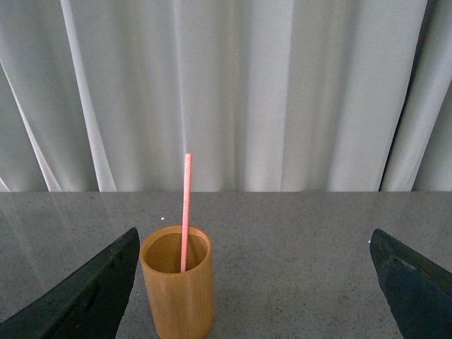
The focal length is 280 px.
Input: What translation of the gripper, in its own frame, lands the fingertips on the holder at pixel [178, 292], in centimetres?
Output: 5.9 centimetres left / 18.9 centimetres down / 11.7 centimetres forward
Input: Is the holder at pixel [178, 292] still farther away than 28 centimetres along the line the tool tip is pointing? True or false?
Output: False
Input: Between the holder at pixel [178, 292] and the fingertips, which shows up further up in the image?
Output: The fingertips
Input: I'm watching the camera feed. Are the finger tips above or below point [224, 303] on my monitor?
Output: Above
